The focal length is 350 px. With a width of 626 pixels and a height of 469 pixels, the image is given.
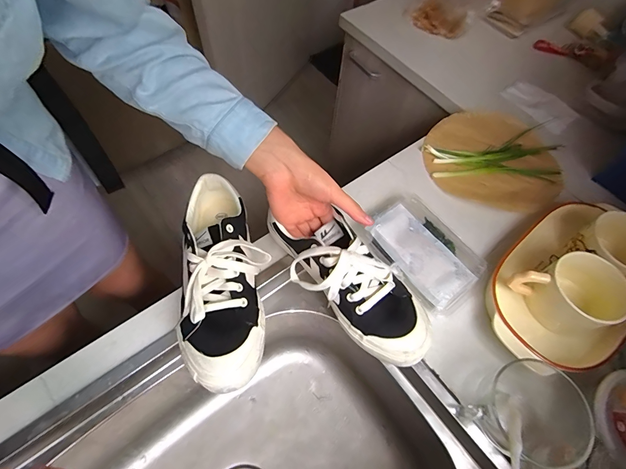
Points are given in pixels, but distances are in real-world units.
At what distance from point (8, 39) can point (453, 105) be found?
2.287ft

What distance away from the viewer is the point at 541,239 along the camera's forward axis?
20.88 inches

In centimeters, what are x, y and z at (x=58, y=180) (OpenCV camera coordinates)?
(-34.7, -7.5, 47.9)

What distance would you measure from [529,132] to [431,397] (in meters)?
0.525

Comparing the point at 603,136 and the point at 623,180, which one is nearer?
the point at 623,180

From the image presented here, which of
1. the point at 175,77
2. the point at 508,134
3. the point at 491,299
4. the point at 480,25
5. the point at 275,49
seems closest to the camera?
the point at 175,77

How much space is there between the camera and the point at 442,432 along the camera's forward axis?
0.426m

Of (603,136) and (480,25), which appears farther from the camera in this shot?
(480,25)

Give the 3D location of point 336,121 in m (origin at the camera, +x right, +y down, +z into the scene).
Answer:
(0.070, -0.332, 1.011)

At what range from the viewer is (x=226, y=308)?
0.397 metres

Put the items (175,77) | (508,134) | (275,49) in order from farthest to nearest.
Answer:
(275,49) > (508,134) > (175,77)

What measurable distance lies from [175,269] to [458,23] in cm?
119.8

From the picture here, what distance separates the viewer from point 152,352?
428 mm

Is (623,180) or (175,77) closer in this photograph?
(175,77)

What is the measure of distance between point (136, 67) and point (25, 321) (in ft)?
1.525

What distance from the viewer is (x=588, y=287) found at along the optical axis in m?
0.463

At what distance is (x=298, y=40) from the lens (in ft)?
6.826

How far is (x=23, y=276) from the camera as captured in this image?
1.695ft

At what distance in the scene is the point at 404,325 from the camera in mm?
416

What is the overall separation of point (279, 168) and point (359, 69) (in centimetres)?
63.7

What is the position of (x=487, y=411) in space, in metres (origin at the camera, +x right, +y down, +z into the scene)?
(0.182, 0.183, 0.362)

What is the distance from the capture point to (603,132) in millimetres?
677

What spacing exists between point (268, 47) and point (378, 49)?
1.417m
